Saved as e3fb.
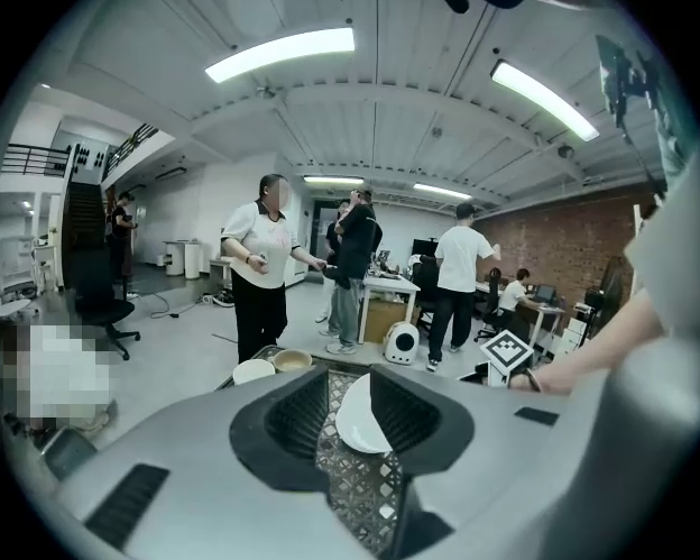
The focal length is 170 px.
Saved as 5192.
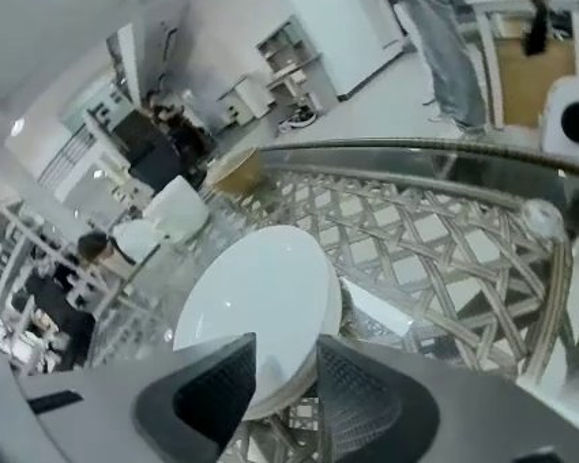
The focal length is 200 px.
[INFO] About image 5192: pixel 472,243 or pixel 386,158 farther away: Pixel 386,158.
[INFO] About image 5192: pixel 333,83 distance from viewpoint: 247 cm.
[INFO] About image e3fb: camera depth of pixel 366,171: 314 cm.
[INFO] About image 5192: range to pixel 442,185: 15 cm.
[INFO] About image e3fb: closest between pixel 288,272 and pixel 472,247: Pixel 472,247.
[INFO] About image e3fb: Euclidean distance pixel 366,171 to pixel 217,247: 344 cm.
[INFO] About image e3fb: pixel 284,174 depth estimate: 301 cm.
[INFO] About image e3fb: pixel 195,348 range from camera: 126 cm.
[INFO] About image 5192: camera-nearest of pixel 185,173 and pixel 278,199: Pixel 278,199.
